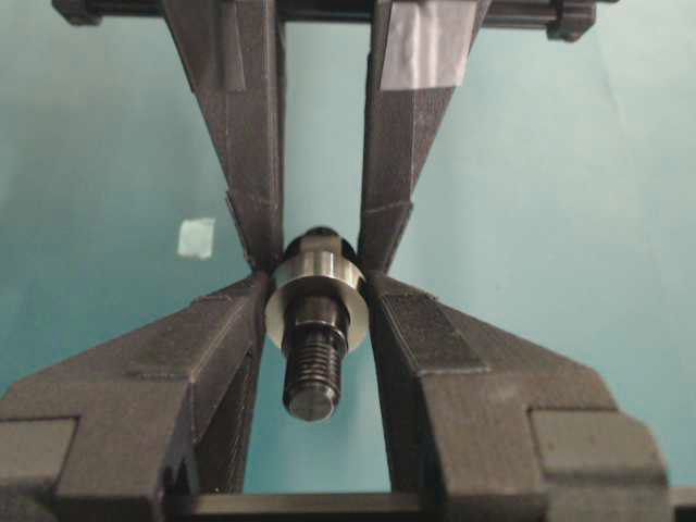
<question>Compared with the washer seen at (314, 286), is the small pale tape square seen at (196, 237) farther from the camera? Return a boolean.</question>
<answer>True</answer>
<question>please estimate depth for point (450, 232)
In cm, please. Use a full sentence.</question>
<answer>Relative to the camera, point (450, 232) sits at a depth of 22 cm.</answer>
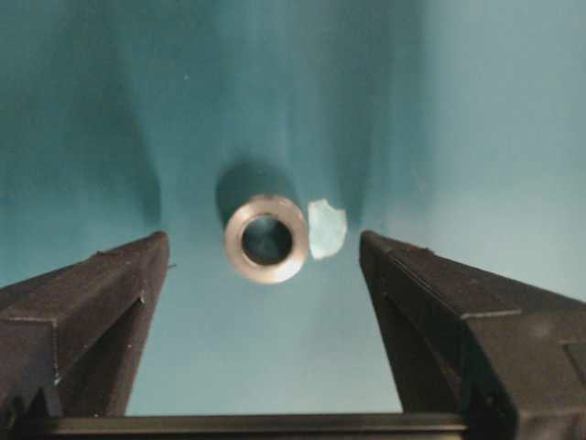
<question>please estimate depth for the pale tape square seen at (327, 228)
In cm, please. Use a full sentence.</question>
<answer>Relative to the camera, the pale tape square seen at (327, 228) sits at a depth of 18 cm.</answer>
